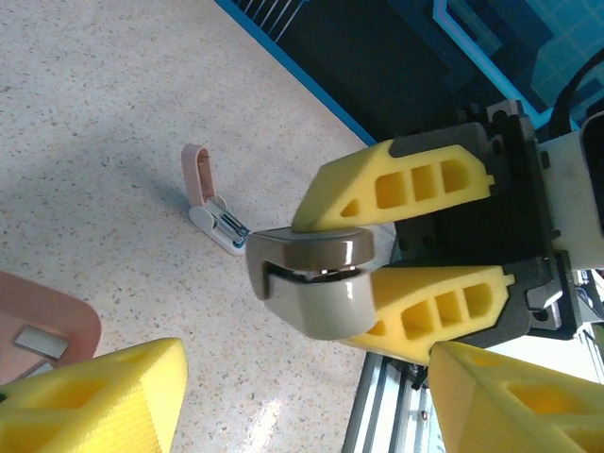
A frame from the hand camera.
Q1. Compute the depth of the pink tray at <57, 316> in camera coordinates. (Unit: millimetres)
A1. 231

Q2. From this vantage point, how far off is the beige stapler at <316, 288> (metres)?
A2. 0.095

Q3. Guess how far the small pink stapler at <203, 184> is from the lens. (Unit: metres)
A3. 0.335

